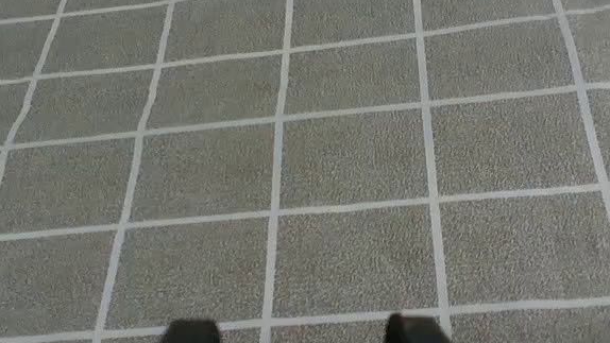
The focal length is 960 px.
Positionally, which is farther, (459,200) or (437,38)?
(437,38)

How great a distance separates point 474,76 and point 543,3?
43 mm

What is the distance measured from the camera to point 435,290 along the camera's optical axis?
25.4cm

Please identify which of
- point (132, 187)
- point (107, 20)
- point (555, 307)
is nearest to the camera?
point (555, 307)

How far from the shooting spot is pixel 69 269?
278 millimetres

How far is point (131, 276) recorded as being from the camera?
27.3 cm

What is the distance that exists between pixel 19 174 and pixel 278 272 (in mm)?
100

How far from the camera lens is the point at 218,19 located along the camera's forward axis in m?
0.352

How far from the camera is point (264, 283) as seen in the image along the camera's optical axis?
0.264 m

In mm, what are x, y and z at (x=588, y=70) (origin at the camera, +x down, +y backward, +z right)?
(-32, -303, 88)

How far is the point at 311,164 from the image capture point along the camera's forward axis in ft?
0.960

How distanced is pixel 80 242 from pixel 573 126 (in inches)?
5.90

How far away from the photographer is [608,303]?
0.801 ft

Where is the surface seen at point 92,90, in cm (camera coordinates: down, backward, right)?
(-2.8, -33.4, -7.5)

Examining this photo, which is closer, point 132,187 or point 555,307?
point 555,307

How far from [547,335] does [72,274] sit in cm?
13.2

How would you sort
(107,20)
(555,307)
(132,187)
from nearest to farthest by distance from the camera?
(555,307)
(132,187)
(107,20)

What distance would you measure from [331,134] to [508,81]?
58 millimetres

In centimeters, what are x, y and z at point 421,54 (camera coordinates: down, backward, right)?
(-3.9, -32.0, 3.9)

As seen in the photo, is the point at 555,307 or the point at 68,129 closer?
the point at 555,307

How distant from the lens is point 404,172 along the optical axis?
0.285 meters

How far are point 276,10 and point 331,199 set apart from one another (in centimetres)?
9.8

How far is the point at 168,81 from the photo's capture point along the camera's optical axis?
1.086 ft
